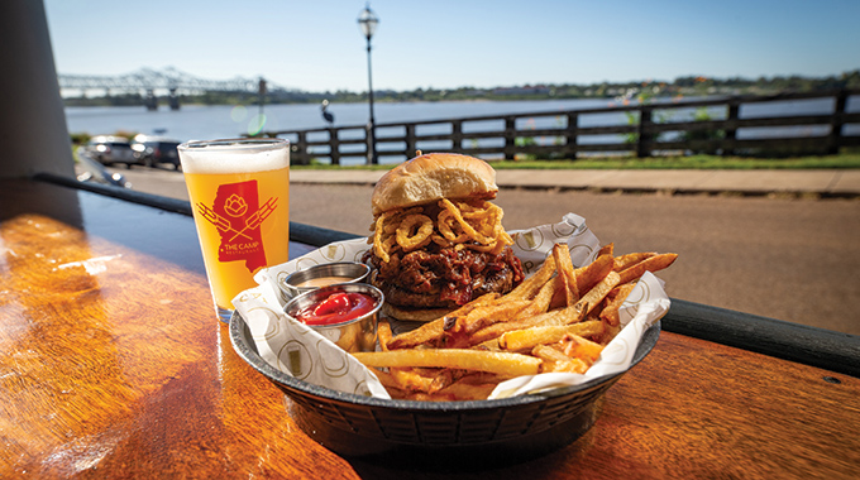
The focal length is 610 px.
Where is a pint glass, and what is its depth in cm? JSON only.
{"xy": [238, 210], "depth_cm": 43.6}
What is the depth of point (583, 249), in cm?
51.2
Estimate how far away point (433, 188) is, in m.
0.51
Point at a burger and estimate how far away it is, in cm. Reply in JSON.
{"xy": [439, 236], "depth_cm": 50.6}
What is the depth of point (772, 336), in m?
0.38
